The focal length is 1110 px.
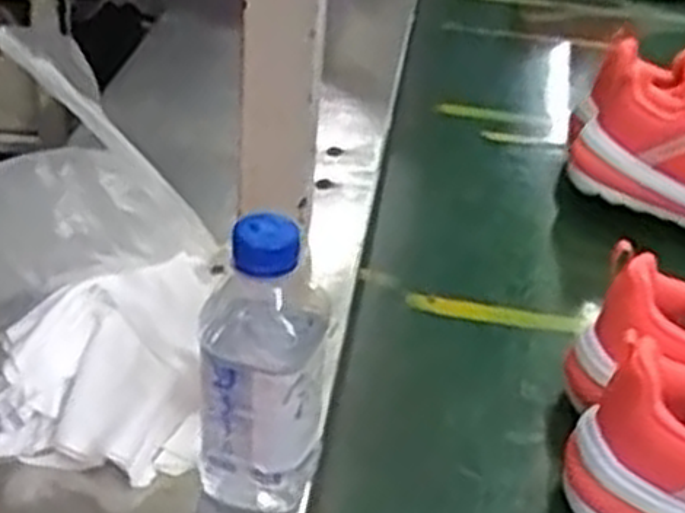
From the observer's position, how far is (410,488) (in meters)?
0.669

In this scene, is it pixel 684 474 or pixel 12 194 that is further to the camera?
pixel 12 194

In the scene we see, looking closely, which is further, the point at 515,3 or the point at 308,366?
the point at 515,3

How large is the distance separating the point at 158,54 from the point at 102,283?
551 millimetres

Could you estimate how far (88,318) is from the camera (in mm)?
648

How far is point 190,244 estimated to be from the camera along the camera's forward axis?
26.83 inches

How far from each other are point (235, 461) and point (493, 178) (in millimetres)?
490

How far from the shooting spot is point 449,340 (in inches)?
31.33

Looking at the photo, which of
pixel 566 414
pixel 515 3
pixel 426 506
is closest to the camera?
pixel 426 506

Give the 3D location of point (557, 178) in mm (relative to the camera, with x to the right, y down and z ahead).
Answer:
(180, -65, 950)

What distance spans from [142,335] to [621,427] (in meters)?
0.275

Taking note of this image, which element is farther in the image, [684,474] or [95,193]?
[95,193]

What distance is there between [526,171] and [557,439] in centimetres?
31.4

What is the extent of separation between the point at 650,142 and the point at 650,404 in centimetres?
36.5

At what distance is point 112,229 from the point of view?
670mm

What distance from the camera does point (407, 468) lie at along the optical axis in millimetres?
682

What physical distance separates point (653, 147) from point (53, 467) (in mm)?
561

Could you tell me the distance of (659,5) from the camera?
1.345 meters

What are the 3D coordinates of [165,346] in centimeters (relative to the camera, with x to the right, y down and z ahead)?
(-10.2, 5.2, 63.4)

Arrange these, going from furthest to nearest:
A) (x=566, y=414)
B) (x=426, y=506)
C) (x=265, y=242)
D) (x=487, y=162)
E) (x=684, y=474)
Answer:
(x=487, y=162) → (x=566, y=414) → (x=426, y=506) → (x=684, y=474) → (x=265, y=242)

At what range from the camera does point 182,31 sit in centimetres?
115.3

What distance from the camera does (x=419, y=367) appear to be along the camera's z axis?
76.0 cm

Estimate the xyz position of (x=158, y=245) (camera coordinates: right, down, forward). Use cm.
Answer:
(-11.2, -0.6, 67.6)
